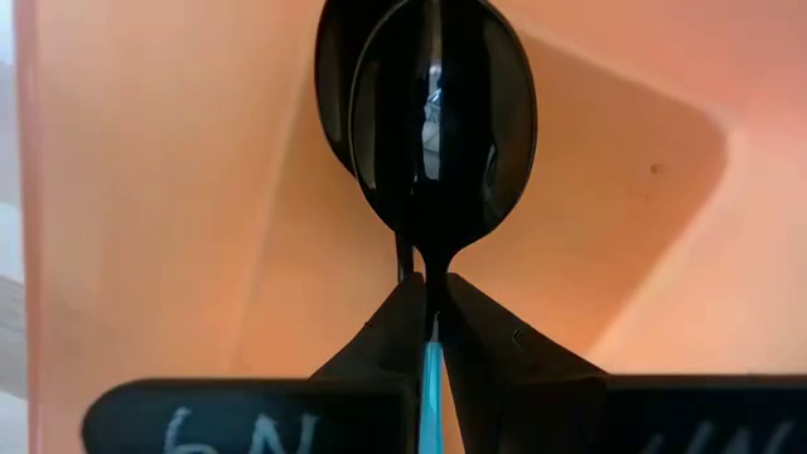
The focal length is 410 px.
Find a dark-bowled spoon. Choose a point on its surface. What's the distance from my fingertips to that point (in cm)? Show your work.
Where the fingertips would meet: at (441, 293), depth ~ 10.9 cm
Dark-bowled spoon: at (444, 109), depth ~ 8.7 cm
Forward = object depth - fingertip depth = 8.7 - 10.9 = -2.2 cm
Right of the fingertips ~ -0.1 cm
Down from the fingertips ~ -4.3 cm
Straight-line distance = sqrt(forward**2 + right**2 + down**2) = sqrt((-2.2)**2 + (-0.1)**2 + (-4.3)**2) = 4.8 cm
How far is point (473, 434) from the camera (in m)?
0.08
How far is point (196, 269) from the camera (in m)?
0.13
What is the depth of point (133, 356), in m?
0.15
